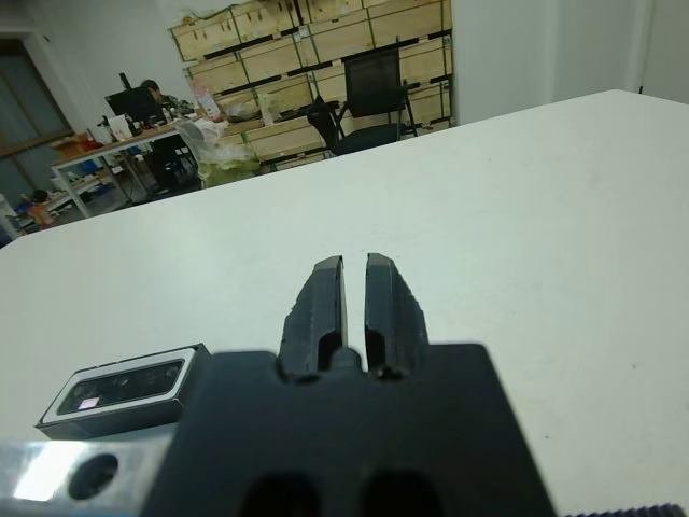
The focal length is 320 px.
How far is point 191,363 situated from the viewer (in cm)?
22.0

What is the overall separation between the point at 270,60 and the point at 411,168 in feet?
9.360

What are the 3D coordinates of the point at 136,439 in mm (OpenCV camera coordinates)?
(-140, 105, 202)

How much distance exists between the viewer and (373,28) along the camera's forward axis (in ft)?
7.821

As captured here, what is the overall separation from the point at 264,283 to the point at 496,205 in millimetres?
264

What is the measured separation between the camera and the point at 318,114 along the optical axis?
2.247 m

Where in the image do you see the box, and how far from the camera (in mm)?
(124, 390), 213 mm

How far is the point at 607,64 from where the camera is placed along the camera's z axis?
223.6cm

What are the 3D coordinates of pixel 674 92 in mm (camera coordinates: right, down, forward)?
(2121, -1226, 2025)

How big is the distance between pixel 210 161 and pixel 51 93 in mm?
3518

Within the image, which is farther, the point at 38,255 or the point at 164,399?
the point at 38,255

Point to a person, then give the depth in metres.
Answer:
(151, 86), 3.655 metres

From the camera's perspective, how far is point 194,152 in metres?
2.471

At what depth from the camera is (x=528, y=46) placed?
2.233 metres

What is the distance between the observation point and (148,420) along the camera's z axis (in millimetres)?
206

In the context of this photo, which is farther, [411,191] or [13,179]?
[13,179]

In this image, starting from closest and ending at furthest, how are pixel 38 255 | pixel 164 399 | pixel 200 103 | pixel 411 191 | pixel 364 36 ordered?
pixel 164 399 < pixel 411 191 < pixel 38 255 < pixel 364 36 < pixel 200 103

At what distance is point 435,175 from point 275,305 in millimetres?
308

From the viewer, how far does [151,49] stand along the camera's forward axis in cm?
353.5
